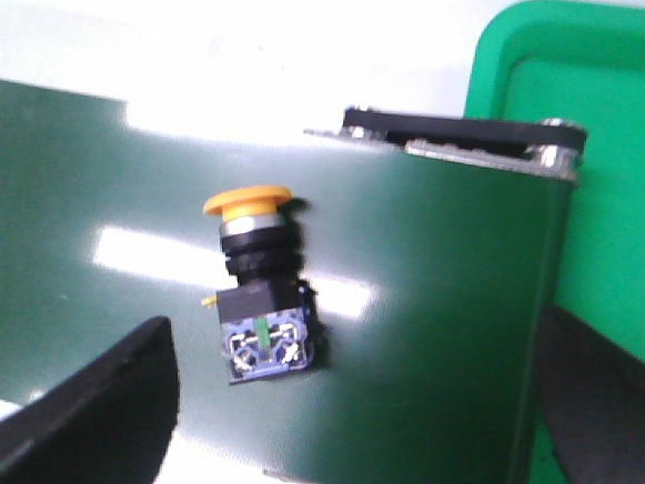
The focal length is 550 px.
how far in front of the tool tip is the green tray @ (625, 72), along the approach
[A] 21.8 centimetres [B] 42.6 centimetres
A
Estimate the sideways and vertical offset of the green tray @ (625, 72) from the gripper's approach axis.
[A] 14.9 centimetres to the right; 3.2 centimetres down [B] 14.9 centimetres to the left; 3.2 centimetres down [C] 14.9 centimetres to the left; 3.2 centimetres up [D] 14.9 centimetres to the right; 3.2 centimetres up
D
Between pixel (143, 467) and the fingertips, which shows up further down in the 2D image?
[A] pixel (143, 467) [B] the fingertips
A
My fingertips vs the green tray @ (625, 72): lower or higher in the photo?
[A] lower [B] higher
A
